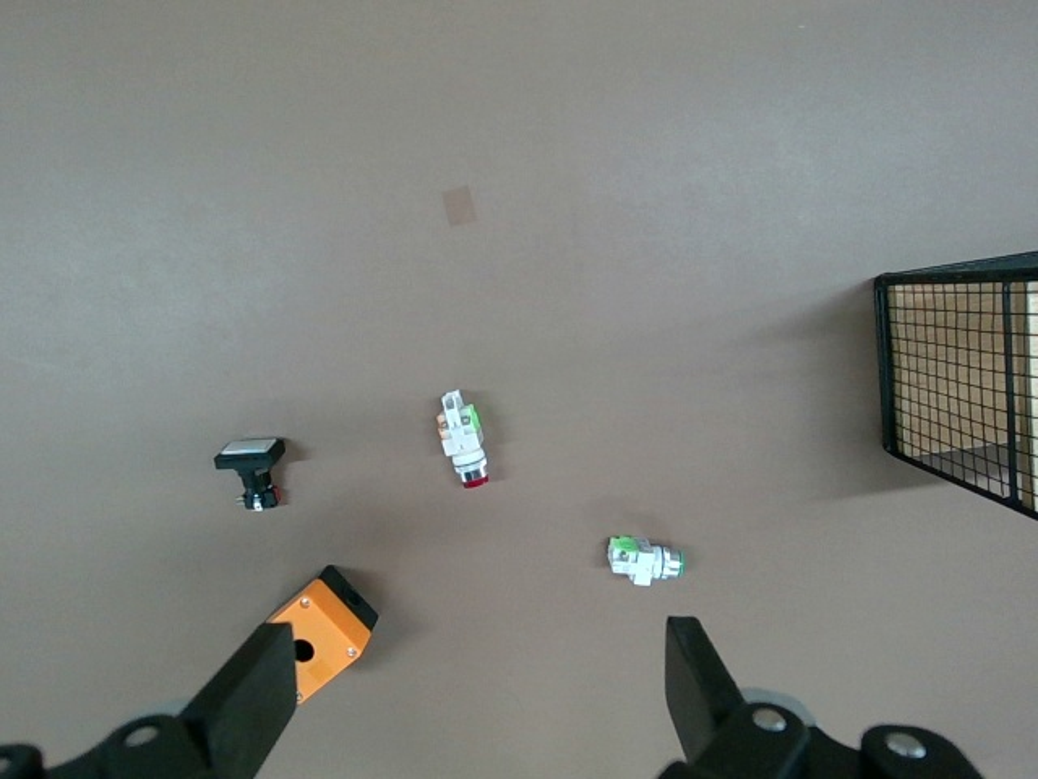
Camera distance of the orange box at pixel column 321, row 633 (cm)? 51.9 centimetres or so.
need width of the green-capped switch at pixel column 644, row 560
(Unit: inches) Approximately 1.4 inches.
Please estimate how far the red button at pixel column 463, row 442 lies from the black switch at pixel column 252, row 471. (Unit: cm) Somewhere around 18.6 centimetres.
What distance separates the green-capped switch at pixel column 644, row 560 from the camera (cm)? It's roughly 53.9 centimetres from the lens.
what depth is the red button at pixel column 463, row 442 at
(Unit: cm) The depth is 52.9 centimetres.
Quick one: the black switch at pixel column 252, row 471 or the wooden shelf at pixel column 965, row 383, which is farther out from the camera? My answer is the black switch.
